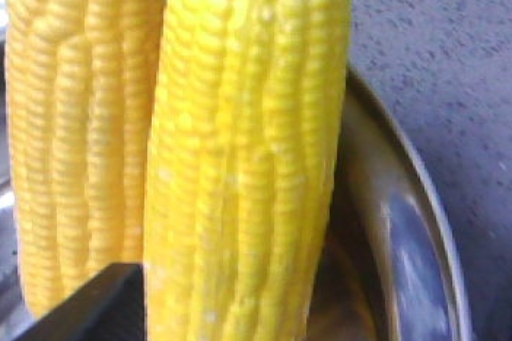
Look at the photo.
Determine the axial distance between the fingertips and the corn near <248, 108>. (Unit: inches) Format: JSON

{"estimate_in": 2.1}

In which direction and by how much should the end effector translate sideways to align with the corn near <248, 108> (inches)? Format: JSON Count right as positive.

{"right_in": -0.7}

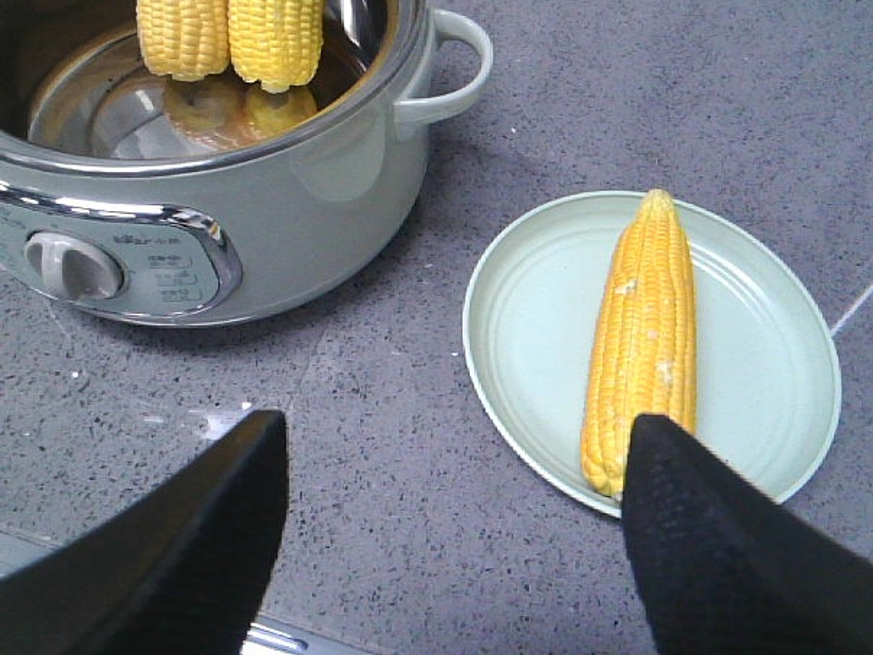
Determine the axial distance between the fingertips and the corn near <643, 354>. (Unit: inches) Format: JSON

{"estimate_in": 8.2}

In which direction and by how much should the end effector translate sideways to align with the corn near <643, 354> (inches)? Format: JSON Count right as positive.

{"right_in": 3.5}

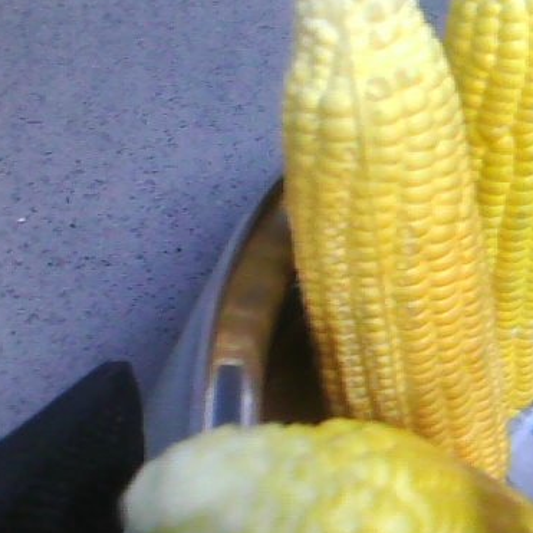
In which direction and by how much should the end effector translate sideways to align with the corn near <339, 506> (inches)? Format: JSON Use signs: + is right.

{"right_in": -0.1}

